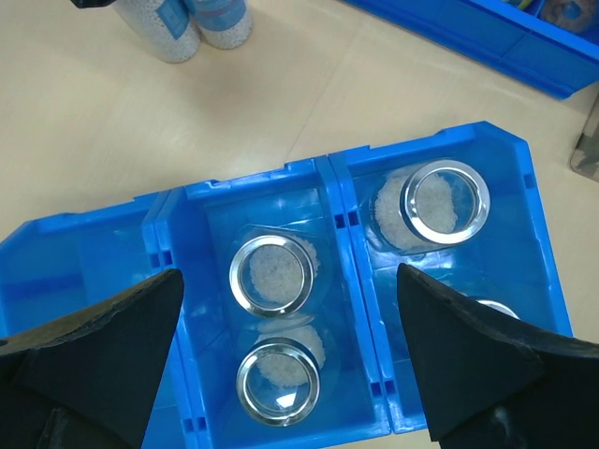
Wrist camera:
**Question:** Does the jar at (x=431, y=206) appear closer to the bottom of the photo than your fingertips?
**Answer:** No.

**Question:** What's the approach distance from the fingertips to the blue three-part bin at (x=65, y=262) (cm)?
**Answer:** 14.0 cm more.

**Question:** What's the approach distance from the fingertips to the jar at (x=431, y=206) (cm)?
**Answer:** 11.9 cm more.

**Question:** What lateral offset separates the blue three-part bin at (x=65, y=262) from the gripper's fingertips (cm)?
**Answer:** Roughly 24.3 cm to the left.

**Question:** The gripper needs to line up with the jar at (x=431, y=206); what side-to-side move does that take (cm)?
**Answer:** Maybe 10.9 cm to the right.

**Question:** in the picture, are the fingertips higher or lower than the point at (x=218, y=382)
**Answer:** In the picture, the fingertips appear higher than the point at (x=218, y=382).

